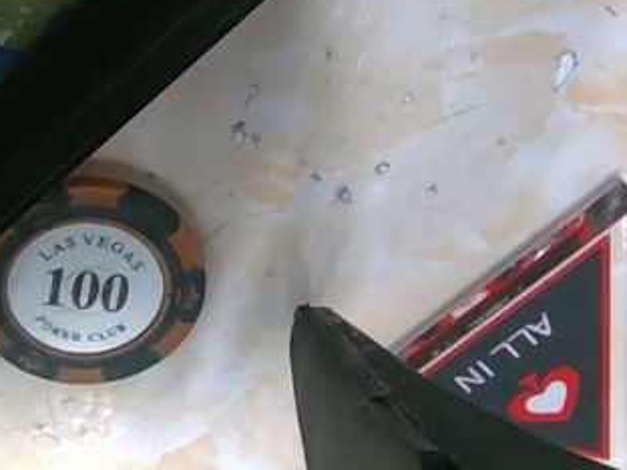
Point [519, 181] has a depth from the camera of six inches.
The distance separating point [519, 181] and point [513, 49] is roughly one inch.
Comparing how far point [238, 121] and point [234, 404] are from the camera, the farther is point [234, 404].
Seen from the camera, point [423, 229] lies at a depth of six inches.
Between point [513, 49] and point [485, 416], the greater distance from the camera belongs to point [513, 49].
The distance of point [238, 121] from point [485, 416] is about two inches.
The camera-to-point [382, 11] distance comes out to five inches.
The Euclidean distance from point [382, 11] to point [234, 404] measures three inches.
